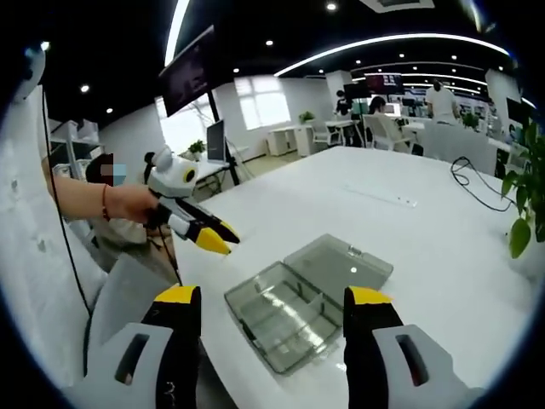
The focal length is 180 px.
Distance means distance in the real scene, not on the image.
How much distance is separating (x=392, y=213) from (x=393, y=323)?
40.8cm

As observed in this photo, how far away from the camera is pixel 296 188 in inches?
27.35

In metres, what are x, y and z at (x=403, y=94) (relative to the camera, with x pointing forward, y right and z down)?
(1.686, 1.873, -1.643)

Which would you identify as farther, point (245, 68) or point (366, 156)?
point (245, 68)

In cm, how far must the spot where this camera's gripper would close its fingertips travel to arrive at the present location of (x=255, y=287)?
18.4

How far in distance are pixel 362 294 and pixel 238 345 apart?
211 mm

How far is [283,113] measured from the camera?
523.7 centimetres

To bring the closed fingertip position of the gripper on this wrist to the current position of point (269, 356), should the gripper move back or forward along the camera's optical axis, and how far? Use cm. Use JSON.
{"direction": "forward", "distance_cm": 6.5}

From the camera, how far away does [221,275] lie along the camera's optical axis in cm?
36.7

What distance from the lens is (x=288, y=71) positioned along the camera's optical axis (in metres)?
4.662

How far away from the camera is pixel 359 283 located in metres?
0.246

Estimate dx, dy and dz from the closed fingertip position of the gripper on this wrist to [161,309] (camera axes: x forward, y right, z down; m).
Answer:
(-0.027, -0.087, 0.014)

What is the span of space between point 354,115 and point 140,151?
5.473m

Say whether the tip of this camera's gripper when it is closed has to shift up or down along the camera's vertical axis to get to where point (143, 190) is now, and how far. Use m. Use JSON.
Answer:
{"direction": "up", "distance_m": 0.091}

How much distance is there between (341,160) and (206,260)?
0.816 metres

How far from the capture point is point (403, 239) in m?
0.317

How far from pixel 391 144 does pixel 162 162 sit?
2.163 meters

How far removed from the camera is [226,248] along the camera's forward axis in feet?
0.777

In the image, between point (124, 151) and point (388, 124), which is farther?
point (124, 151)

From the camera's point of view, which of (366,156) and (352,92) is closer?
(366,156)

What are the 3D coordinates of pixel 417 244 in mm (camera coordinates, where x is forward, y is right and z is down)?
(289, 309, 77)

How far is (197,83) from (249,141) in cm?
449.0

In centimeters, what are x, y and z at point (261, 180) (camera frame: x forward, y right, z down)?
(89.1, -5.7, -13.9)

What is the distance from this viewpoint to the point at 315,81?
537.2 centimetres

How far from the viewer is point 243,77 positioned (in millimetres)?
4363

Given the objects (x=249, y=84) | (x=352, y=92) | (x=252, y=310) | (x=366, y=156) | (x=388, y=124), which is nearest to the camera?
(x=252, y=310)

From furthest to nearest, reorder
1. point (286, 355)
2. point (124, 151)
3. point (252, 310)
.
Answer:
point (124, 151), point (252, 310), point (286, 355)
